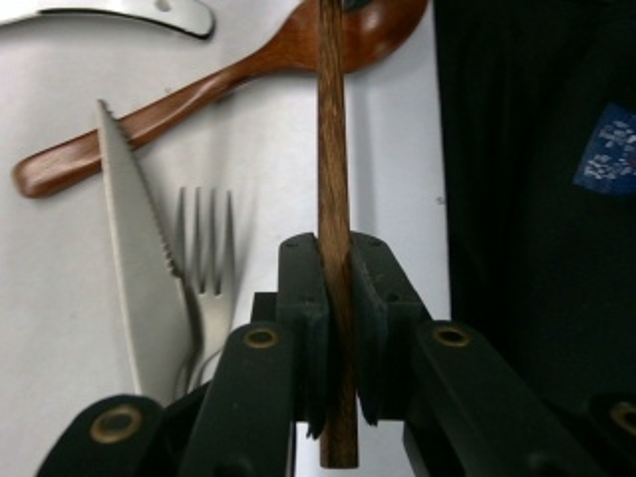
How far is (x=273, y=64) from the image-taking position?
0.17 meters

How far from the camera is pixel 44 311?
0.506 feet

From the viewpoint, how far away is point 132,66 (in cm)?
17.9

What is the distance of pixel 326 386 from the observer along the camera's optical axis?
0.08 meters

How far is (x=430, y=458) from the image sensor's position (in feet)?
0.22

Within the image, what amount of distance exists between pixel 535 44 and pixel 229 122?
0.18 meters

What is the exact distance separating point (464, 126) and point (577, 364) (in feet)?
0.41

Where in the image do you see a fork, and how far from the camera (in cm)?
(205,259), 16.4 cm

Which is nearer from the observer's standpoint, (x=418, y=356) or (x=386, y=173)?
(x=418, y=356)

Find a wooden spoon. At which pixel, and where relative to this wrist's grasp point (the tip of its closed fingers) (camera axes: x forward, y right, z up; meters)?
(201, 88), offset (0.055, -0.049, 0.067)

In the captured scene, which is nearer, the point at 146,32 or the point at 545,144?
the point at 146,32

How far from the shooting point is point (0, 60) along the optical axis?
17.3 cm

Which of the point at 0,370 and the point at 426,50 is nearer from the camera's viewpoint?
the point at 0,370

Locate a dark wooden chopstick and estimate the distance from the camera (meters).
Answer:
(334,150), 0.105 meters

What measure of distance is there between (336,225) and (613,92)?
19.8 centimetres

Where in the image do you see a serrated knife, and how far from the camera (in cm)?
[134, 267], 14.6 cm

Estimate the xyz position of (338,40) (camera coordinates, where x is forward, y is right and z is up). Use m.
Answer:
(0.121, 0.006, 0.055)

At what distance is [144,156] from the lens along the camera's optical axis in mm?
170

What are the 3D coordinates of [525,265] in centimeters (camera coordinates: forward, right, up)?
(20.4, 9.6, -1.2)

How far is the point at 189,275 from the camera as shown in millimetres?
159

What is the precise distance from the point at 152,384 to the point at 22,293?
6.4 cm
